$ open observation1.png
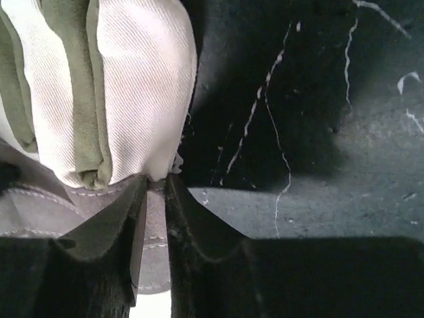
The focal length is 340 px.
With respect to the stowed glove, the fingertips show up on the right side of the frame.
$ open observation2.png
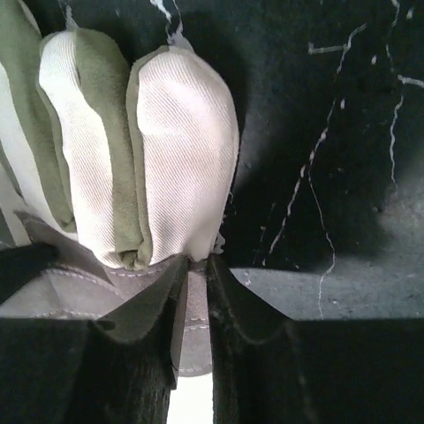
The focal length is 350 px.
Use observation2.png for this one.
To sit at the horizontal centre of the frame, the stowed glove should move right.
